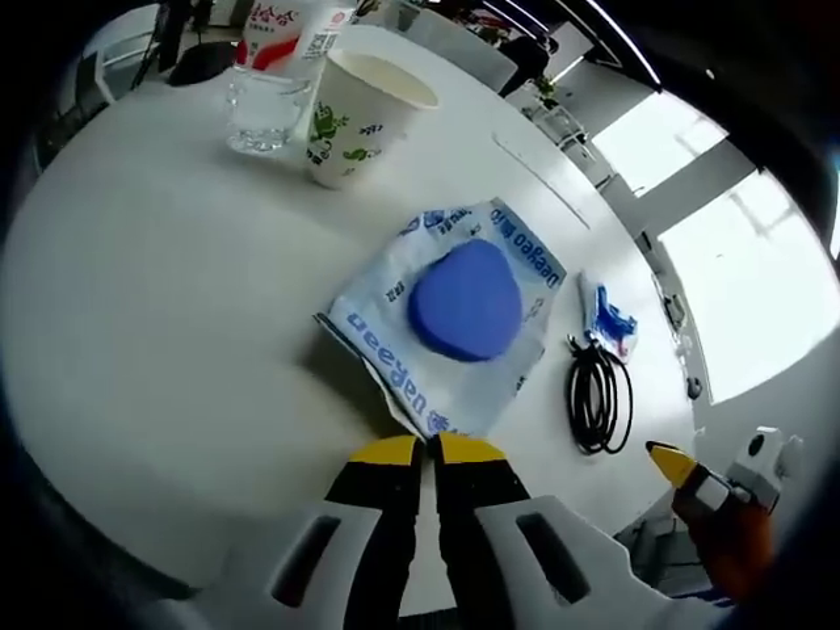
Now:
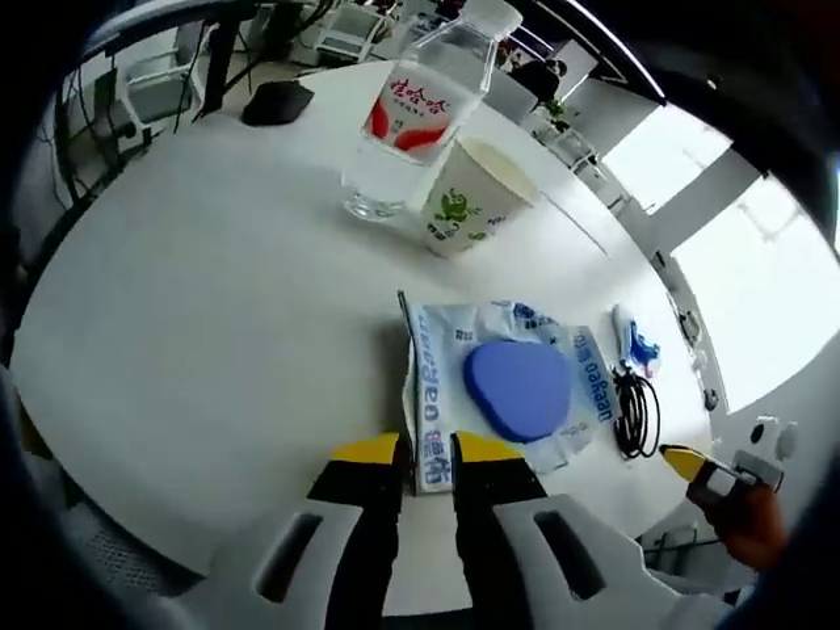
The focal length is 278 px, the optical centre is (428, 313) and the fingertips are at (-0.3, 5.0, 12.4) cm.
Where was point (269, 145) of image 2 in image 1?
[187, 101]
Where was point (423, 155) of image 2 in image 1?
[286, 72]
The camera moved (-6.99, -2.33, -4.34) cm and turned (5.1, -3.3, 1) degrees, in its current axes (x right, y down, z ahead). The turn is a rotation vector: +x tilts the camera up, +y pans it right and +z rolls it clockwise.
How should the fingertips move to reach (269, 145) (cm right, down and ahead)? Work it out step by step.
Match in image 1: (187, 101)
Lens distortion: too large to triangulate
Depth by eye ≈ 17.9 cm
Right of the camera ≈ -13.8 cm
Down from the camera ≈ -14.6 cm
Offset = (right, down, depth) − fingertips = (-13.8, -14.6, 17.9) − (-0.3, 5.0, 12.4) = (-13.5, -19.6, 5.5) cm
Would closing now pinch that exact spot? no
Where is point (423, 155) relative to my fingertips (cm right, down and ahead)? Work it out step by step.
Match in image 1: (286, 72)
Lens distortion: too large to triangulate
Depth by eye ≈ 14.6 cm
Right of the camera ≈ -0.3 cm
Down from the camera ≈ -9.3 cm
Offset = (right, down, depth) − fingertips = (-0.3, -9.3, 14.6) − (-0.3, 5.0, 12.4) = (0.0, -14.3, 2.2) cm
Would closing now pinch that exact spot? no
